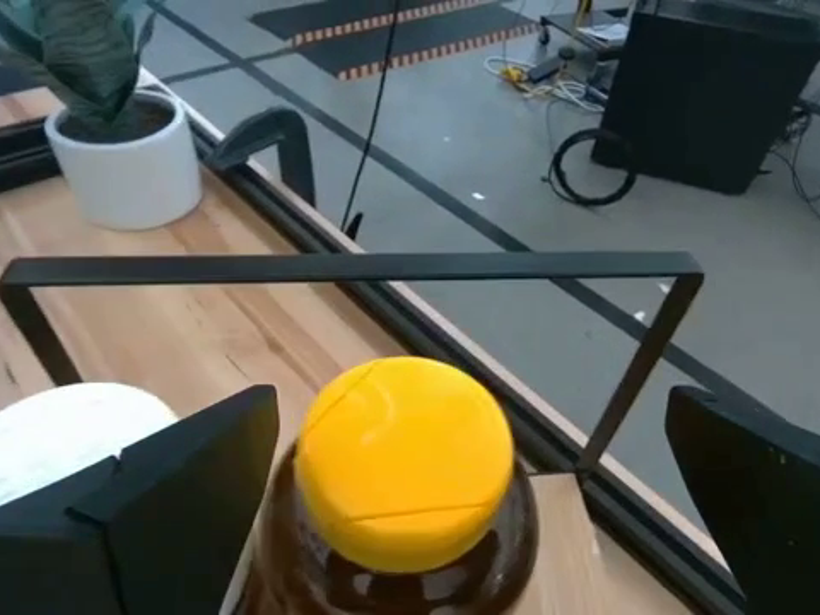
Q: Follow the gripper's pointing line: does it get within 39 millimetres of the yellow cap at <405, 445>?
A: Yes.
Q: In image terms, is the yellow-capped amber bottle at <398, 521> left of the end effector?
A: Yes.
